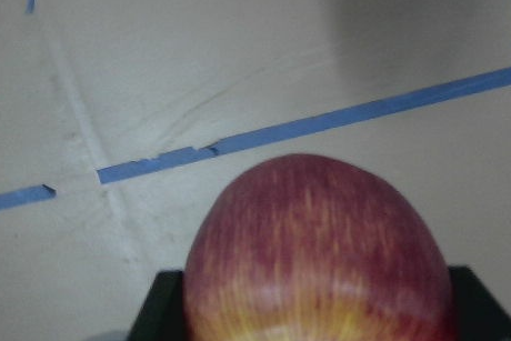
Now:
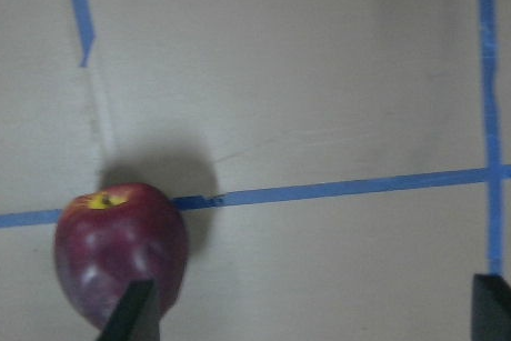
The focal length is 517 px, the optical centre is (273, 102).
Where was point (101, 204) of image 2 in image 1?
moved
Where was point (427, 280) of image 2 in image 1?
[469, 210]
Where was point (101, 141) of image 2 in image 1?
[66, 100]
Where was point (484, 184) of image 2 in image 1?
out of view
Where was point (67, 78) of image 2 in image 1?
[13, 29]
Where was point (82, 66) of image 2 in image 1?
[30, 12]
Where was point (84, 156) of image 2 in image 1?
[51, 119]
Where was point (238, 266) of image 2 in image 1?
hidden
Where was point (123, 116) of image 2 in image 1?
[86, 65]
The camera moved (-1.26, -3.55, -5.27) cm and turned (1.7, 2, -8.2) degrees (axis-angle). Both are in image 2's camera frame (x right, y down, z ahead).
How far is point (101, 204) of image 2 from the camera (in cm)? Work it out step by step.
Match in image 1: it moved, so can't triangulate
Estimated depth ≈ 30.6 cm
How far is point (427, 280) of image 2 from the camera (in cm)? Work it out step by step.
Match in image 1: (469, 210)
Lens distortion: small
Corrected for the turn = (469, 210) rotated by (-1.7, -2, 8.2) degrees = (432, 250)
Parallax in y = 250 - 280 = -30 px
Pixels from centre = 250 - 102 = 148 px
Depth = (focal length · move down - pixels from centre · move ahead) / parallax = (517 · (-3.55) - 148 · (-5.27)) / (-30) = (-1835.35 - (-779.96)) / (-30) = -1055.39 / (-30) = 35.2 cm
